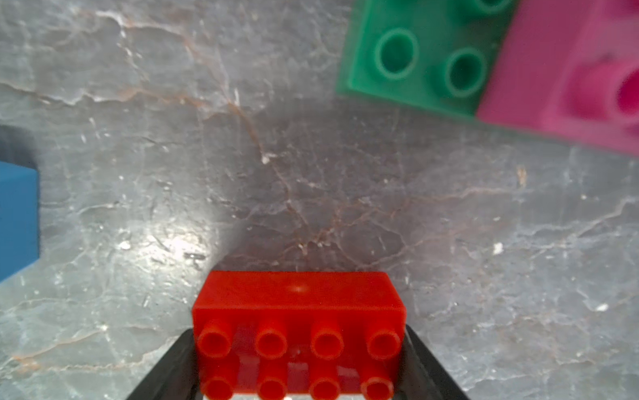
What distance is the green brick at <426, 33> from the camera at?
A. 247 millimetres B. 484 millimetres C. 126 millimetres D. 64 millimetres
D.
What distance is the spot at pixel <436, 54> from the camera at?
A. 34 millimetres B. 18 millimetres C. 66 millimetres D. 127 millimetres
C.
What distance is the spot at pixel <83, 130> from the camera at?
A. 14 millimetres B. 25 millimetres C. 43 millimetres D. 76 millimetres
D.
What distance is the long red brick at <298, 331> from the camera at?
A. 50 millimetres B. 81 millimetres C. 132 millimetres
B.
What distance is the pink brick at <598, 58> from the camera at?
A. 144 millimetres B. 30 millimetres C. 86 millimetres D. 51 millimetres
D.
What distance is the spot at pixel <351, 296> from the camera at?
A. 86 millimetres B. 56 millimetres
A.
